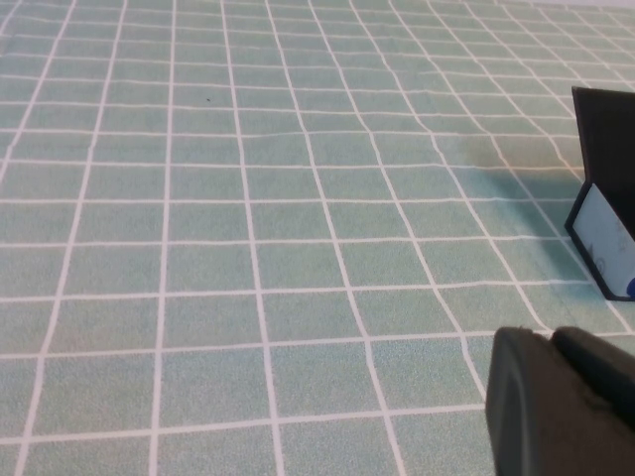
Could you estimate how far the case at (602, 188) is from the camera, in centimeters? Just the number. 35.1
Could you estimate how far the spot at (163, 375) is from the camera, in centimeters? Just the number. 26.1
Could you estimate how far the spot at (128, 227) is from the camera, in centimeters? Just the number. 33.3
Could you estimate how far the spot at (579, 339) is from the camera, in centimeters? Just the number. 10.4
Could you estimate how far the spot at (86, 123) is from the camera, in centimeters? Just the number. 41.0
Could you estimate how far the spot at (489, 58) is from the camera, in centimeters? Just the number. 59.0
